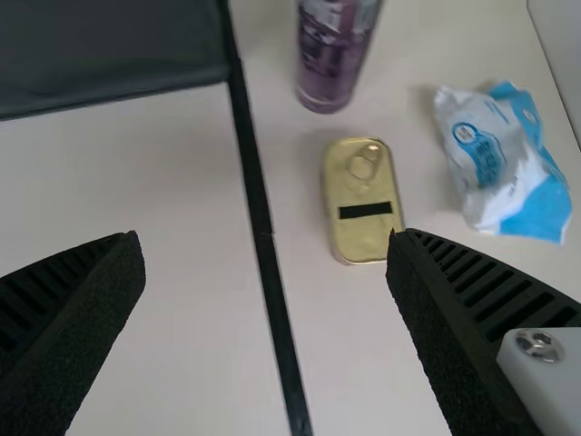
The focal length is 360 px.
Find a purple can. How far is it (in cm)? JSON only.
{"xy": [336, 27], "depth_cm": 22.5}
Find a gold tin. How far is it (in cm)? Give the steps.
Pixel: (359, 191)
Edges: (352, 138), (371, 262)
Apparent size = √((371 - 352)² + (262 - 138)²) = 125 px
Actual size ≈ 10.1 cm
Distance from the camera = focal length × actual size / apparent size = 360 × 10.1 / 125 = 29.1 cm
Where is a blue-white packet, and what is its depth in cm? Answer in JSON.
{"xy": [511, 185], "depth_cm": 26.6}
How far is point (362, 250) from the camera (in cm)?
27.9
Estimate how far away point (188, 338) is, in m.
0.30
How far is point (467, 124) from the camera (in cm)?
29.3
